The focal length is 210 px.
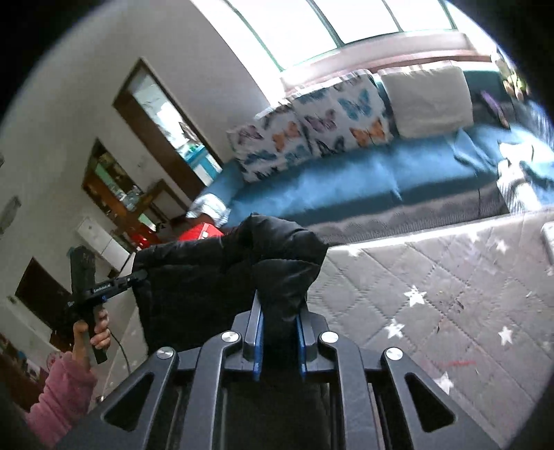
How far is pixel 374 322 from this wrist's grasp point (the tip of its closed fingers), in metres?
0.19

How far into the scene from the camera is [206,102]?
1.52 metres

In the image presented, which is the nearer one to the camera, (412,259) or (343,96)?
(412,259)

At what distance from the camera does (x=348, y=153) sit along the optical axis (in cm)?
123.2

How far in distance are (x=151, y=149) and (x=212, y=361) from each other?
2758 mm

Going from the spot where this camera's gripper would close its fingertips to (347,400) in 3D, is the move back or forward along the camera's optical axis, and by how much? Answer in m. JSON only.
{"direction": "back", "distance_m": 0.081}

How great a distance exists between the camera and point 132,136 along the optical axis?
1.93 meters

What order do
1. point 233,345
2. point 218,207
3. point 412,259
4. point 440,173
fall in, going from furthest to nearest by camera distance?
point 218,207 > point 440,173 > point 412,259 > point 233,345

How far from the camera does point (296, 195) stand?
1.17m

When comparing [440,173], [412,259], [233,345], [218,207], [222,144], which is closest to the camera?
[233,345]

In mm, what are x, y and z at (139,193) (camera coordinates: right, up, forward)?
(-2077, 669, 2612)

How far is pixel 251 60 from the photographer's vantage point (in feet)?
4.40

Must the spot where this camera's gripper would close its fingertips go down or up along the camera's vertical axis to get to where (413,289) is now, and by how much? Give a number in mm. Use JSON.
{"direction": "down", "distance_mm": 35}

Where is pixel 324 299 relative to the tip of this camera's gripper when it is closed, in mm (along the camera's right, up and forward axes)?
(70, -60, 188)

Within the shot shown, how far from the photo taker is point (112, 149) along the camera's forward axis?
6.763 feet

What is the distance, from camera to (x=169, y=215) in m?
2.92

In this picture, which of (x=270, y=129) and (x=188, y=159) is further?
(x=188, y=159)

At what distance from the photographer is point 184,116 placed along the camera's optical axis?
1605 mm

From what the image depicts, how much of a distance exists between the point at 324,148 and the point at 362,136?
0.950 ft

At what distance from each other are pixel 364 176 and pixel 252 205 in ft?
2.35

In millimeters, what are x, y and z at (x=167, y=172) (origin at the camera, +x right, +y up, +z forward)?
(-1397, 829, 2305)

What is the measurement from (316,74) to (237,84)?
31.18 inches

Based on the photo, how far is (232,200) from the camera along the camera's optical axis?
159.2cm

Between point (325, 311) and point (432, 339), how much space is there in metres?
0.17

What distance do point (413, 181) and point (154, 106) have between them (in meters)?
2.83

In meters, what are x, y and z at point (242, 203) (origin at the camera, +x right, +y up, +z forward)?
(-0.262, 0.250, 1.477)

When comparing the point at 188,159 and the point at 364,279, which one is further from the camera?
the point at 188,159
